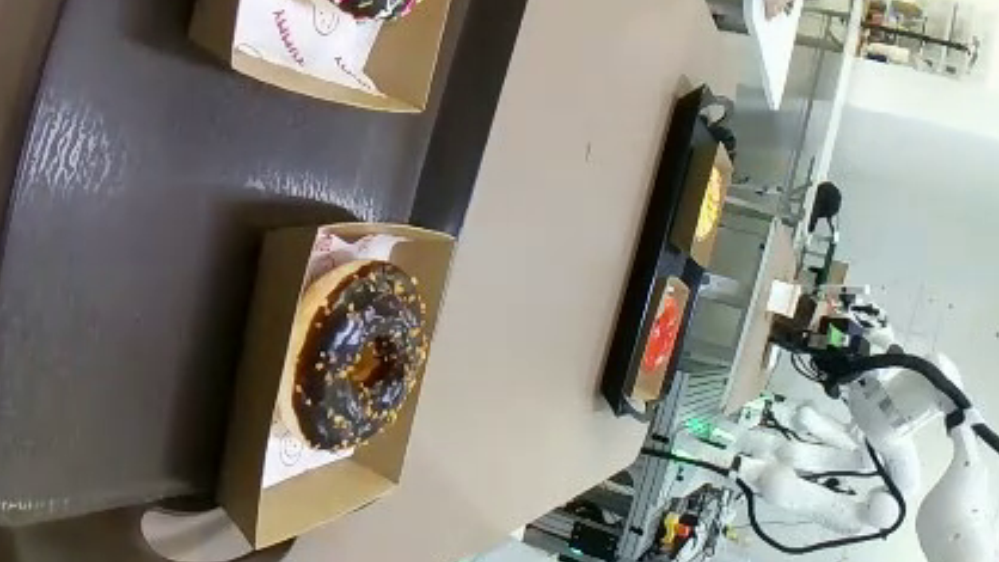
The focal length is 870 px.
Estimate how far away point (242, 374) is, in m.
0.347
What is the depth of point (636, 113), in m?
0.806
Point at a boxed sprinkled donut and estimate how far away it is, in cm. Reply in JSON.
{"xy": [347, 292], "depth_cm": 37.2}
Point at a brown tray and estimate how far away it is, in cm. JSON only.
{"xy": [161, 159], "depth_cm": 28.7}
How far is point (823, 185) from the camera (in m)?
3.652
